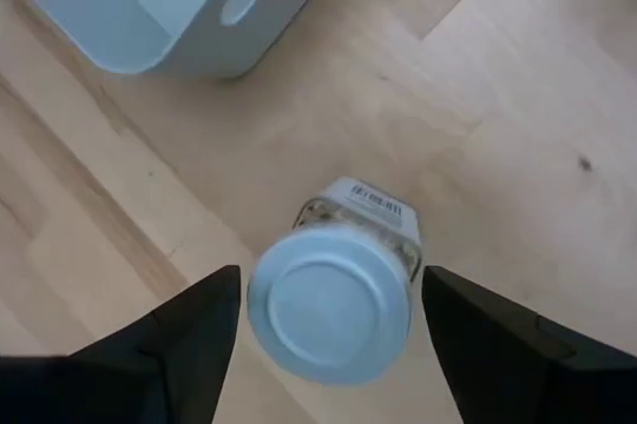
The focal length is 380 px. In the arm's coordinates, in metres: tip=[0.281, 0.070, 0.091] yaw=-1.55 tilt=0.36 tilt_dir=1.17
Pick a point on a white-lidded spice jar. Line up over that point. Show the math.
White-lidded spice jar: pixel (329, 307)
Spot straight below the gripper: (332, 278)
Gap right in the image ≈ 0.002 m
Gap up in the image ≈ -0.003 m
Image right, in the arm's axes = (cos(yaw), sin(yaw)) = (cos(-1.55), sin(-1.55)) = (0.021, -1.000)
Image up, in the arm's axes = (-sin(yaw), cos(yaw)) = (1.000, 0.021)
Move = gap right × image right + gap up × image up = 0.002 × (0.021, -1.000) + (-0.003) × (1.000, 0.021) = (-0.003, -0.002) m
Target = tip + move = (0.281, 0.070) + (-0.003, -0.002) = (0.278, 0.068) m
Length of the move = √((-0.003)² + (-0.002)²) = 0.004 m
Already lined up (within 0.02 m)? 0.004 < 0.02, so yes
